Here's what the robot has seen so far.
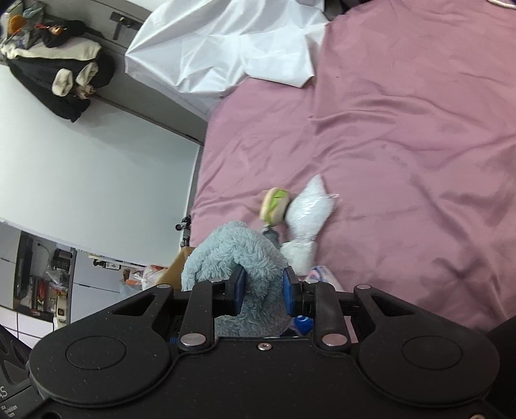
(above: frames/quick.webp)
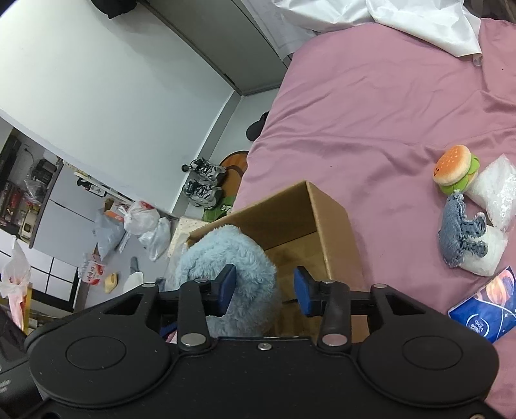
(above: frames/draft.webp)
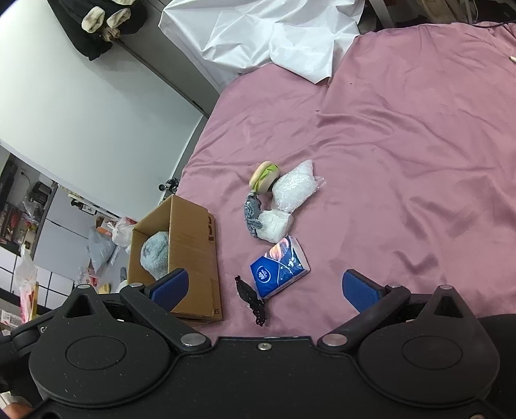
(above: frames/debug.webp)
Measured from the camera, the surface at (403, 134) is 26.3 cm away.
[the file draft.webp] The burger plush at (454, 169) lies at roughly 15.7 cm from the camera.
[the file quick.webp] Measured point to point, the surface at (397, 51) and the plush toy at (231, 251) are 34.2 cm apart.
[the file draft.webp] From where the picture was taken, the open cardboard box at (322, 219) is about 17.2 cm away.
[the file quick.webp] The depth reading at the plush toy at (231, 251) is 14.7 cm.
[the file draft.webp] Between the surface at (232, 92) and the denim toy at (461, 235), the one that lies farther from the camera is the surface at (232, 92).
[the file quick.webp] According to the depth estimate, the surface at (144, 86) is 113.4 cm from the camera.
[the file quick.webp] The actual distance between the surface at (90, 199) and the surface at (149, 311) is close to 141.5 cm.
